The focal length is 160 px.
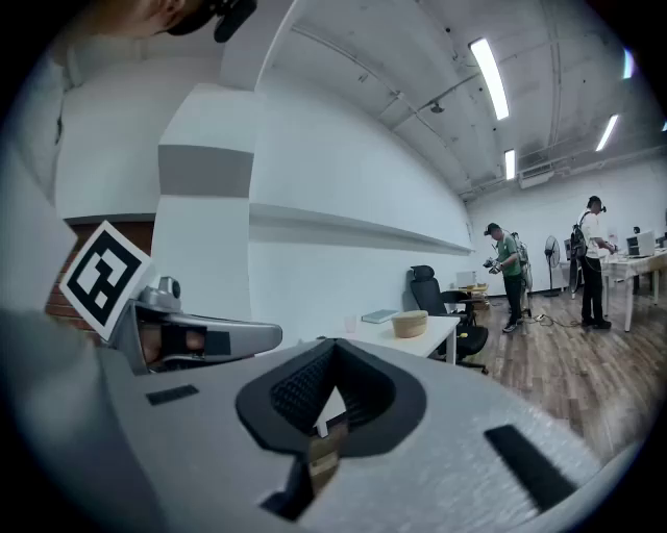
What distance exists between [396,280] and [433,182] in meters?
2.159

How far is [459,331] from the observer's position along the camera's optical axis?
1253 millimetres

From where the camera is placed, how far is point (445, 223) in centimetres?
230.0

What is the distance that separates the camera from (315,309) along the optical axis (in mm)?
970

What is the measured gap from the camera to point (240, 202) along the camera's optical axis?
63.4 centimetres

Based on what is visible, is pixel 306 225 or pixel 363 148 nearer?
pixel 306 225

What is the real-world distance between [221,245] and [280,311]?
0.477 meters

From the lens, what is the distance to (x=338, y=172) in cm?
105.0

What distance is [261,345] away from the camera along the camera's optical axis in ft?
0.361

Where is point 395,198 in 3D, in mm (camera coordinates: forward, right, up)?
(1439, 594, 635)

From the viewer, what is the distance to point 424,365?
0.212 ft

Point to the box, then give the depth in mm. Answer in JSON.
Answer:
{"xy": [409, 324], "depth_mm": 731}

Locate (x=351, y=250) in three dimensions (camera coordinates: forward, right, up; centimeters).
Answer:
(121.7, 12.7, 9.4)

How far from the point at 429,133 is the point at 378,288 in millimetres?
2685

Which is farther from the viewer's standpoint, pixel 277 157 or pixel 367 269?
pixel 367 269

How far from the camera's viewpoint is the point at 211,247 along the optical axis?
1.788 feet

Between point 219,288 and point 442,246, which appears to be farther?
point 442,246

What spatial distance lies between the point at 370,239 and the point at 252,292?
40.01 inches
